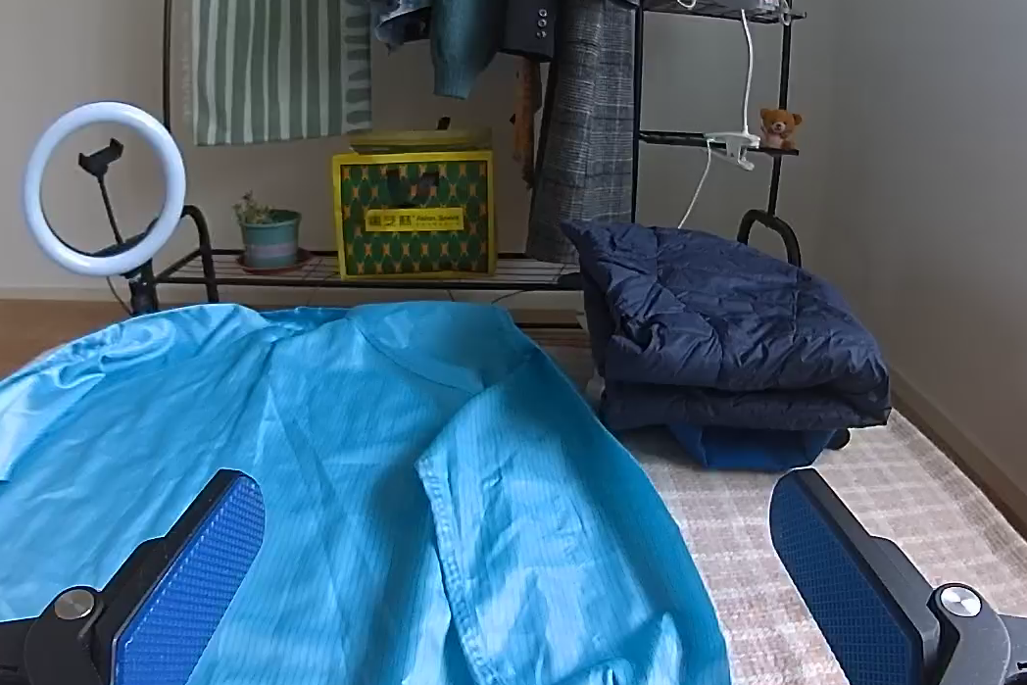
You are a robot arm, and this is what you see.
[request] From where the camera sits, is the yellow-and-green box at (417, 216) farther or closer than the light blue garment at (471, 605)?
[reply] farther
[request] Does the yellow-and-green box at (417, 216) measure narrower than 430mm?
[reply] yes
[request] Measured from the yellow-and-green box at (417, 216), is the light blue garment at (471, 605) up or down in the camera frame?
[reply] down
